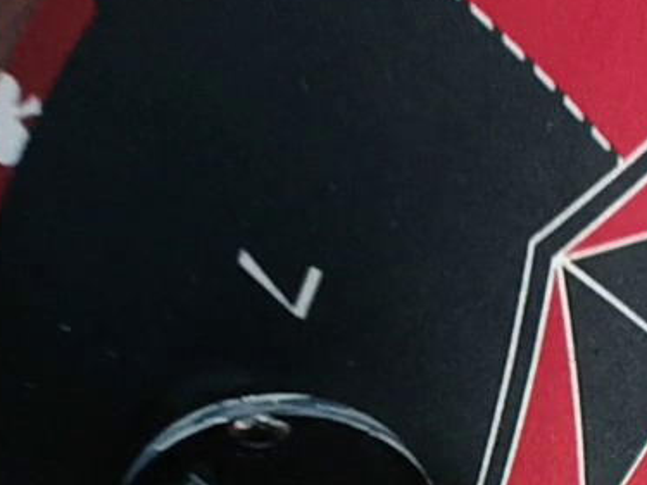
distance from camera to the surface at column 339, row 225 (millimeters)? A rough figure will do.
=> 92 mm
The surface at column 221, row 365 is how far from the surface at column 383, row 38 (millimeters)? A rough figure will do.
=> 59 mm
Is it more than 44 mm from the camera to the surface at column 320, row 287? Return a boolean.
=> true
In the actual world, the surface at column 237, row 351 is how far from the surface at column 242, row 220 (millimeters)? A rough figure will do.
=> 21 mm
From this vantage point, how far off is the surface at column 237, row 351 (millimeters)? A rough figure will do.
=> 91 mm
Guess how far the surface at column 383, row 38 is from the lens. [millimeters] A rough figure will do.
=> 91 mm
